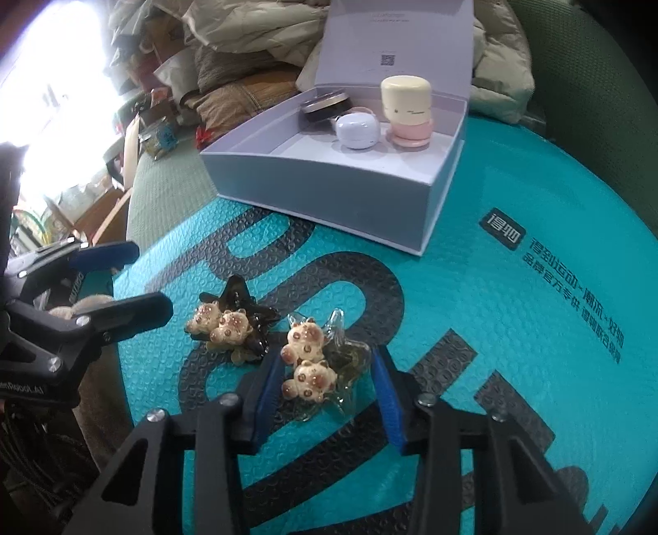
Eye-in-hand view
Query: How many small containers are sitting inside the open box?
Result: Three
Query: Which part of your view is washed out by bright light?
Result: The upper left corner is overexposed.
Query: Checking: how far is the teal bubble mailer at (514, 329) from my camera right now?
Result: about 127 mm
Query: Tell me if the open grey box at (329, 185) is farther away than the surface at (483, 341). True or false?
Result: true
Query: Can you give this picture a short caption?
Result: Two bear hair clips near an open box
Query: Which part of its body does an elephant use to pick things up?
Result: Its trunk
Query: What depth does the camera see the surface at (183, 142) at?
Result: about 432 mm
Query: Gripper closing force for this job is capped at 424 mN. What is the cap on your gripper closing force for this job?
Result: The closing force is capped at 424 mN.
